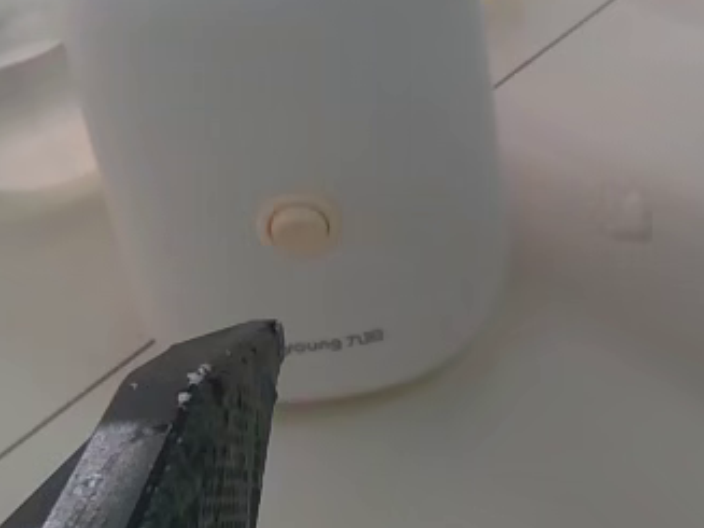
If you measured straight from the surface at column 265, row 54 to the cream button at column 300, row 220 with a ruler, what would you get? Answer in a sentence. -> The distance separating the surface at column 265, row 54 and the cream button at column 300, row 220 is roughly 1.9 inches.
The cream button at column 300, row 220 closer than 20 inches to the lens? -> Yes.
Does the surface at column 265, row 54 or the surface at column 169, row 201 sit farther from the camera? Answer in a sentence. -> In this photo, of the surface at column 265, row 54 and the surface at column 169, row 201, the more distant one is the surface at column 169, row 201.
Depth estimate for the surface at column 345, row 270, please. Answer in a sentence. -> In this image, the depth of the surface at column 345, row 270 is roughly 9.8 inches.
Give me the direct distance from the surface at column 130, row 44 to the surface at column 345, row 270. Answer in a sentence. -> Measured in 3D, the distance from the surface at column 130, row 44 to the surface at column 345, row 270 is 3.3 inches.
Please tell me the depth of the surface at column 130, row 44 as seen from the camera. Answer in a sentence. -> From the viewpoint of this photo, the surface at column 130, row 44 is 8.5 inches away.
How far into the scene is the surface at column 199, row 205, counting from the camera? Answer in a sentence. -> Looking through the camera, the surface at column 199, row 205 is about 9.5 inches away.
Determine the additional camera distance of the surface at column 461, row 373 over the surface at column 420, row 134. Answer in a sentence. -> From the viewpoint, the surface at column 461, row 373 is farther than the surface at column 420, row 134 by approximately 2.2 inches.
